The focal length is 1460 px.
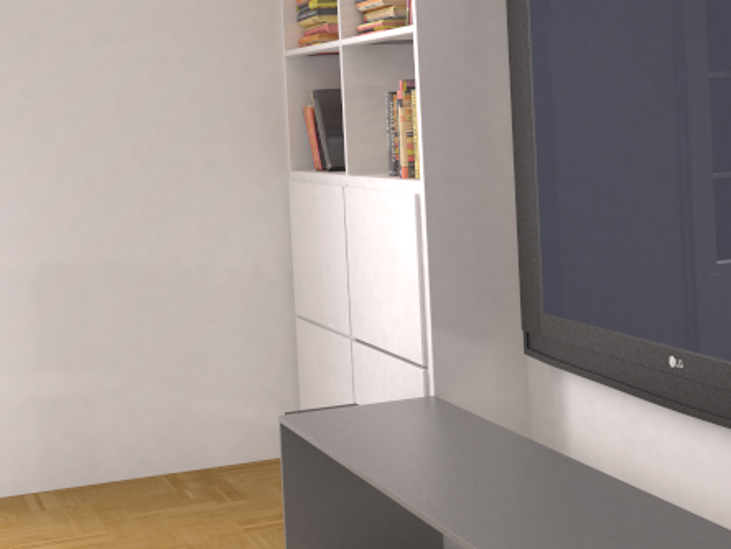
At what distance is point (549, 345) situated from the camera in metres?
3.80

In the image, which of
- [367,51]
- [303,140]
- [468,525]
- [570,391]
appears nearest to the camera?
[468,525]

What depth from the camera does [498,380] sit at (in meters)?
4.08

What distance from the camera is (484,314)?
405 cm

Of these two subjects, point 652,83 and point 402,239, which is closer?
point 652,83

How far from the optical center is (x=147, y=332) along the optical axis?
5.13 meters

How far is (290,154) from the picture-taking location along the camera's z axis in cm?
522

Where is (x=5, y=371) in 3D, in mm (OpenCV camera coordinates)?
(-1185, 314, 4997)

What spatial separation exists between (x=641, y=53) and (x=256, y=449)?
102 inches

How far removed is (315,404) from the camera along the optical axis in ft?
16.8

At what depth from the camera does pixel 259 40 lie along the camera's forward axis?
203 inches

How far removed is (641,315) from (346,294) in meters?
1.54

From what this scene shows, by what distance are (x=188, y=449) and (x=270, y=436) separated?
29cm

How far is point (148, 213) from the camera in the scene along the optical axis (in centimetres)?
509

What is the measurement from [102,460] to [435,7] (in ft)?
6.89

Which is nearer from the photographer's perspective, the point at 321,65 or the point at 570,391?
the point at 570,391

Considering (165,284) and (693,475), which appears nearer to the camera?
(693,475)

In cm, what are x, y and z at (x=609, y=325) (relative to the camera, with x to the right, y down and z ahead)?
(58, 12, 343)

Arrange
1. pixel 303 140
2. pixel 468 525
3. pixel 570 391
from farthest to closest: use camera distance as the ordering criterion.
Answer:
pixel 303 140
pixel 570 391
pixel 468 525

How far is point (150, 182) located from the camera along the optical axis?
5.09m

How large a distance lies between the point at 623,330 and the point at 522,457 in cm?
38

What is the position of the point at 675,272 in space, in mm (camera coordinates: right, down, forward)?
(668, -2, 3117)

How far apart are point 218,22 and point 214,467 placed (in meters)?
1.56
